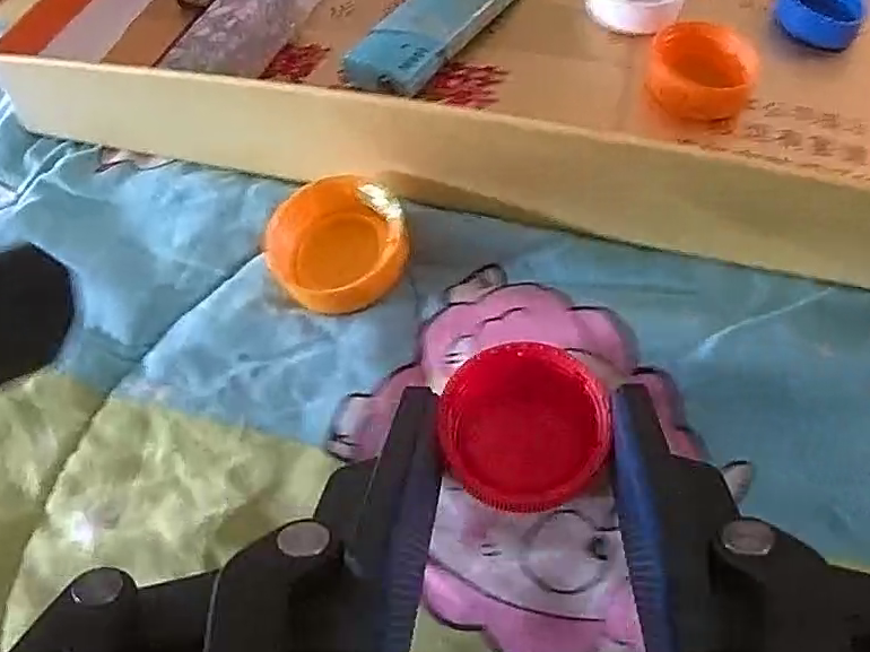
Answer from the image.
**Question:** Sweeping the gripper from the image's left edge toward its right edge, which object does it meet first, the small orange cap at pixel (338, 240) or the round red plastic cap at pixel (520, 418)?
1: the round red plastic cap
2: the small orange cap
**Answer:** 2

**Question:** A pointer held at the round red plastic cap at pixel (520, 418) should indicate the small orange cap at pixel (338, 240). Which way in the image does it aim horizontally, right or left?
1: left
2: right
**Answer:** 1

